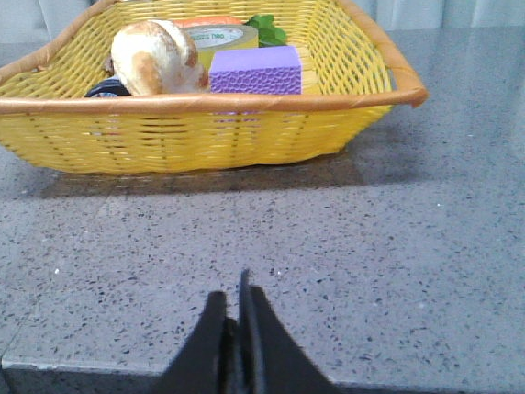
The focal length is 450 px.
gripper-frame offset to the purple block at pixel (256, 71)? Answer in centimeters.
right by 1.3cm; up by 4.7cm; forward by 20.3cm
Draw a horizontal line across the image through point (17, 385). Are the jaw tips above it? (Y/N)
Y
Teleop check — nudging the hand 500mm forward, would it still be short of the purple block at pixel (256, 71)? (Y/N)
N
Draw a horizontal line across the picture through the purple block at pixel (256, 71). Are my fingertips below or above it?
below
